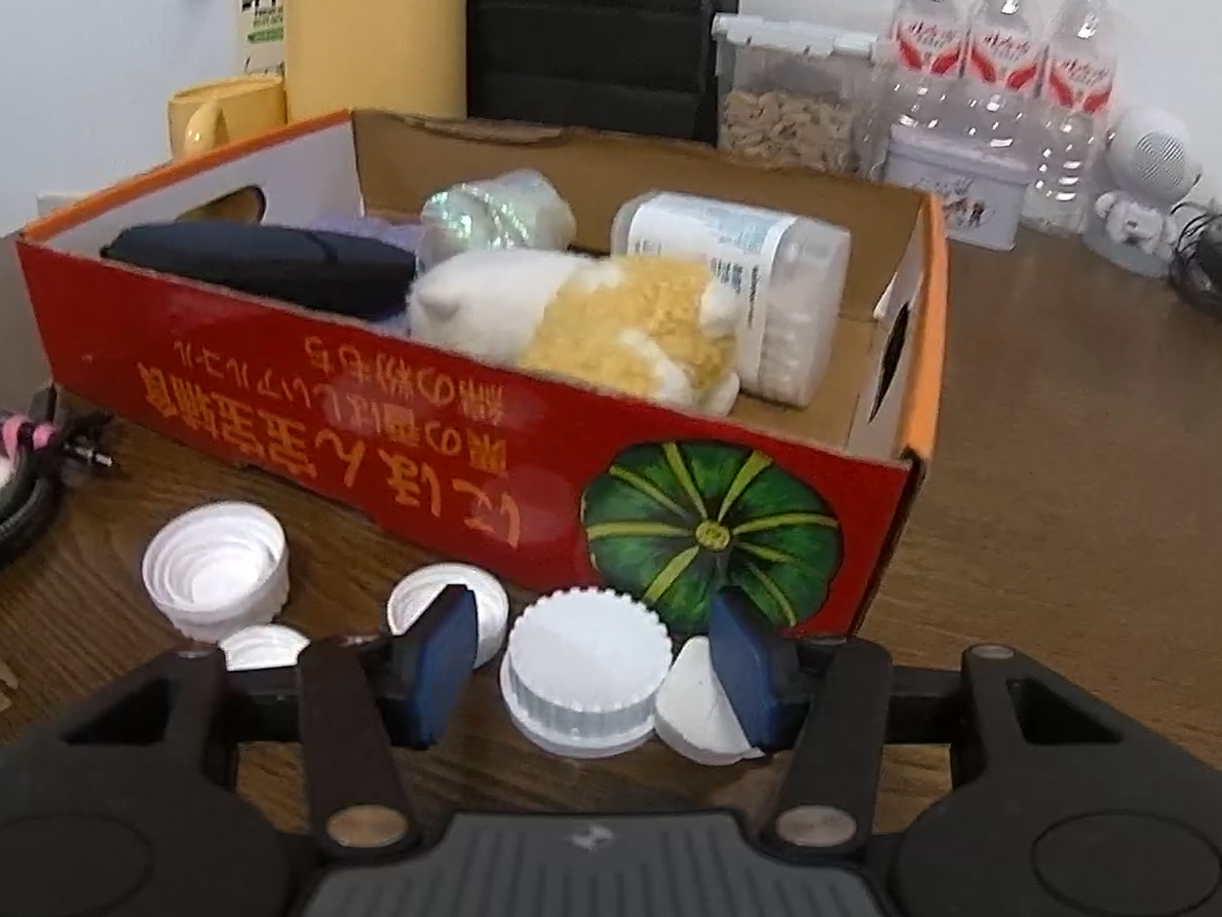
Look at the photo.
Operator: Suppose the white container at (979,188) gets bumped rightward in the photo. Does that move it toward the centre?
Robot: no
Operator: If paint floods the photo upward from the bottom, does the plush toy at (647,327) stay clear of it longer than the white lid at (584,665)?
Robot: yes
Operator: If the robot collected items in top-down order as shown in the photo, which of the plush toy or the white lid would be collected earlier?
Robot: the plush toy
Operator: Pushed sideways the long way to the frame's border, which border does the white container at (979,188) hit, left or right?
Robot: left
